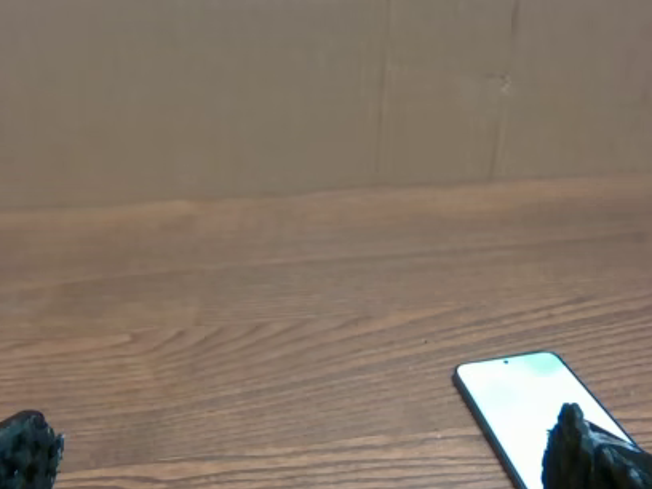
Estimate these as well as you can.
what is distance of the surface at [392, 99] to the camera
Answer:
59.8 centimeters
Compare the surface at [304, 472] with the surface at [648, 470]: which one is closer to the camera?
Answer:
the surface at [648, 470]
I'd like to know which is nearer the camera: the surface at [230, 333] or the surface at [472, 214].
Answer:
the surface at [230, 333]
